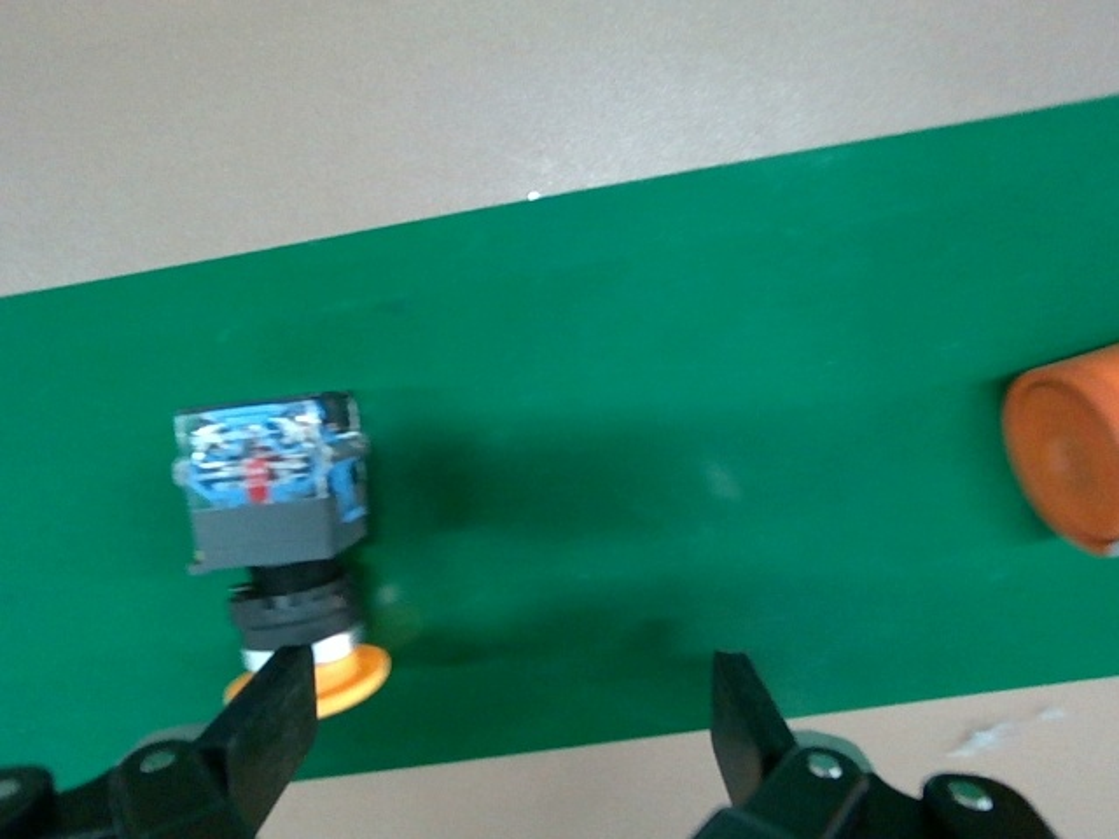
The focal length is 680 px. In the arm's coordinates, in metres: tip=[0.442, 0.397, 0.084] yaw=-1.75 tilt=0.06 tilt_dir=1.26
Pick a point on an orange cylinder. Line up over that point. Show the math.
Orange cylinder: at (1062, 406)
Going straight down, the gripper lands at: (527, 634)
Error right in the image ≈ 0.127 m
Error up in the image ≈ 0.063 m
Image right, in the arm's axes = (cos(yaw), sin(yaw)) = (cos(-1.75), sin(-1.75)) = (-0.178, -0.984)
Image up, in the arm's axes = (-sin(yaw), cos(yaw)) = (0.984, -0.178)
Move = error right · image right + error up · image up = 0.127 · (-0.178, -0.984) + 0.063 · (0.984, -0.178) = (0.039, -0.136) m
Goal = tip + move = (0.442, 0.397) + (0.039, -0.136) = (0.481, 0.261) m
Length of the move = √(0.039² + (-0.136)²) = 0.141 m
Lined up before moving (within 0.02 m)? 0.141 ≥ 0.02, so no
